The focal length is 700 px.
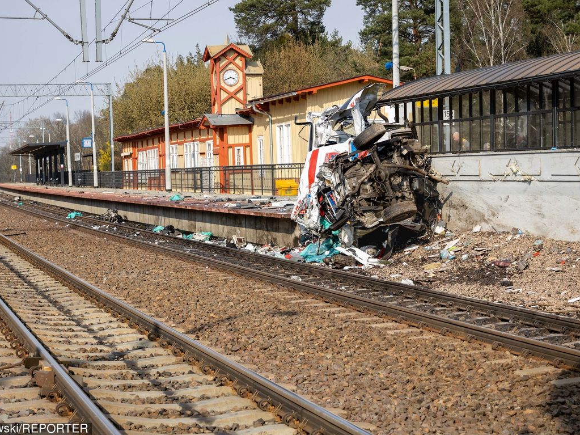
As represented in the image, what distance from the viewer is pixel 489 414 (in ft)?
19.1

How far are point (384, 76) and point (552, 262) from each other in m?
35.4

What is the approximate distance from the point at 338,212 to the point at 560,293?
5.75m

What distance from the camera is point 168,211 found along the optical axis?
27.1 meters

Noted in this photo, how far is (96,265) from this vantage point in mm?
16411

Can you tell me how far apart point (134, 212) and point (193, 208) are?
8.09 metres

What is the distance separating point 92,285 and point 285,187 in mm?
15245

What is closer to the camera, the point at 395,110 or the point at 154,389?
the point at 154,389

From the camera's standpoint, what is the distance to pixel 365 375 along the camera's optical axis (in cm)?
700

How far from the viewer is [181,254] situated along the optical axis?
17.4 meters

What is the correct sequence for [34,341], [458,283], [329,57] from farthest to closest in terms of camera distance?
[329,57], [458,283], [34,341]

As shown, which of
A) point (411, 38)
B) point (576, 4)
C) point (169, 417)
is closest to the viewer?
point (169, 417)

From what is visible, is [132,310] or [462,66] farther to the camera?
[462,66]

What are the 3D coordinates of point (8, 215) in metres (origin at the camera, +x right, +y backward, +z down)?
(-15.06, -37.20, -0.09)

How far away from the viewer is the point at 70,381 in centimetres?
617

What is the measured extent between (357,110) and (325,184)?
6.69ft

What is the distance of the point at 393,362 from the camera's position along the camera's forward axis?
24.5 ft

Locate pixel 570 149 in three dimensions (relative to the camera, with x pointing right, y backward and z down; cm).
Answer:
(557, -1394, -135)

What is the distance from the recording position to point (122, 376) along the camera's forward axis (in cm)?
705

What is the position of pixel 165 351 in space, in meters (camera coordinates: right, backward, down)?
(-1.44, -8.10, 1.55)

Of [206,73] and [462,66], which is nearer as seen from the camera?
[462,66]

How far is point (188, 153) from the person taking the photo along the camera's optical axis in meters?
45.6

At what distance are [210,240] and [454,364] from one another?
53.5ft
